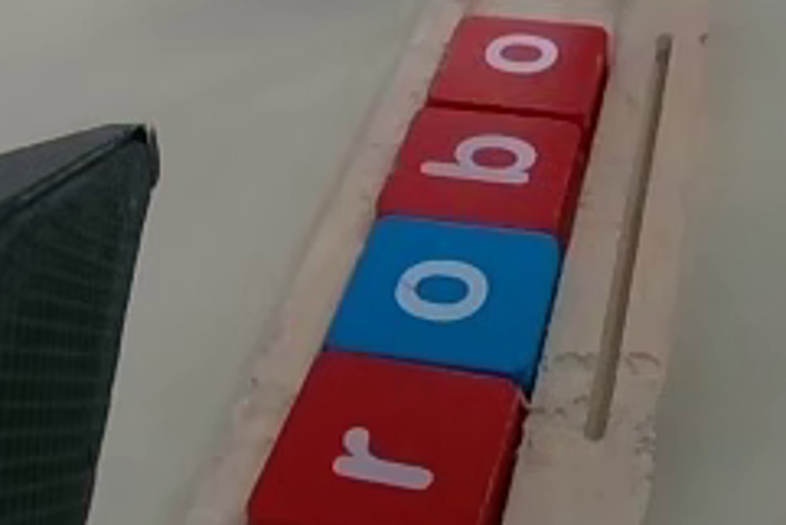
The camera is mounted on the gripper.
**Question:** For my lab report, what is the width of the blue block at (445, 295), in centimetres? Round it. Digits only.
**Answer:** 3

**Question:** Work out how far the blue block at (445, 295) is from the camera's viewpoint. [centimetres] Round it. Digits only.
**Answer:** 19

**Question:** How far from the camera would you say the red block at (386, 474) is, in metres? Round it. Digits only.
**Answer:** 0.16

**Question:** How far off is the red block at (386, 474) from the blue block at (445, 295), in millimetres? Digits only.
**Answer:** 34

